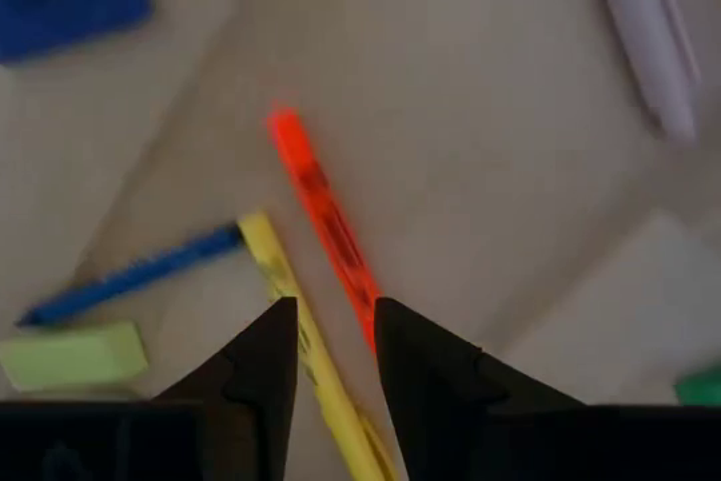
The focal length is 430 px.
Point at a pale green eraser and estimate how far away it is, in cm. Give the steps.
Pixel: (70, 357)
Edges: (4, 368), (142, 349)
Span in the image = sqrt((142 - 4)**2 + (368 - 349)**2) = 139 px
Actual span ~ 5.2 cm
Distance from the camera = focal length * actual span / span in the image = 430 * 5.2 / 139 = 16.1 cm
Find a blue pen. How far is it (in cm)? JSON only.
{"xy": [132, 277], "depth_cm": 14.1}
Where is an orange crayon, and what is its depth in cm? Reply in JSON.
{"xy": [319, 207], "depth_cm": 13.1}
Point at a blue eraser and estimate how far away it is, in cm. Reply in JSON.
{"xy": [59, 24], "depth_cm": 11.4}
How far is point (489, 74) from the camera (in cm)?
12.1
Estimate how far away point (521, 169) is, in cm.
13.1
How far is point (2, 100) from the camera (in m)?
0.126
